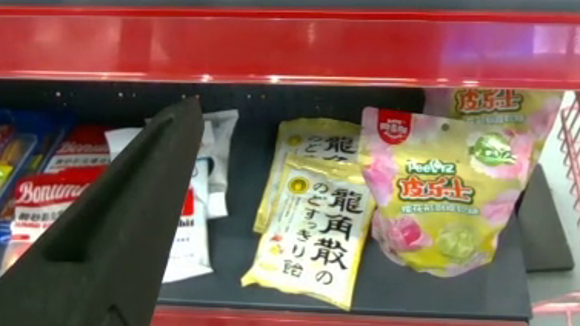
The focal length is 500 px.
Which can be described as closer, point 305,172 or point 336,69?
point 336,69

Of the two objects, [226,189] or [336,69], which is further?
[226,189]

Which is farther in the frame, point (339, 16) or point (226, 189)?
point (226, 189)

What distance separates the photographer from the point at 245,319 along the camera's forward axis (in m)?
0.607

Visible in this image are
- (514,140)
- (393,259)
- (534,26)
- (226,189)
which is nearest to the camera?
(534,26)

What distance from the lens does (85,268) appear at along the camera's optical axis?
8.2 cm

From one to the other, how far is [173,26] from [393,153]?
0.297 metres

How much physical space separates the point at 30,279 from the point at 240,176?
2.113 feet

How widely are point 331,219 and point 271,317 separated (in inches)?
5.35

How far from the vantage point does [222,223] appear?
678mm

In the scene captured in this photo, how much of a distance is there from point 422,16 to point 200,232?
18.48 inches

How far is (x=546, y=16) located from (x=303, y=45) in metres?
0.125

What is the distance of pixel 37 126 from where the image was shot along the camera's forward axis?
2.585ft

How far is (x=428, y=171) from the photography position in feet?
1.658

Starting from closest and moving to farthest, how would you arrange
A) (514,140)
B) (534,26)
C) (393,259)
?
(534,26) < (514,140) < (393,259)

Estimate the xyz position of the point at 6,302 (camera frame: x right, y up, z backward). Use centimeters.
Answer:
(-3.9, -1.9, -7.7)

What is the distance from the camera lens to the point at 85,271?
8.1 centimetres

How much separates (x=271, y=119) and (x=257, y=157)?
68 mm

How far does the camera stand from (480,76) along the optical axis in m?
0.253

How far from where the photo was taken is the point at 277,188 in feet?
2.208

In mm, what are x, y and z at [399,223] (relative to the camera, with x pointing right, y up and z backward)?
(123, -68, -556)

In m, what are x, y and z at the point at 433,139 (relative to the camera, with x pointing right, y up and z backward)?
(0.144, 0.024, -0.491)

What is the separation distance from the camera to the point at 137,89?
30.91 inches
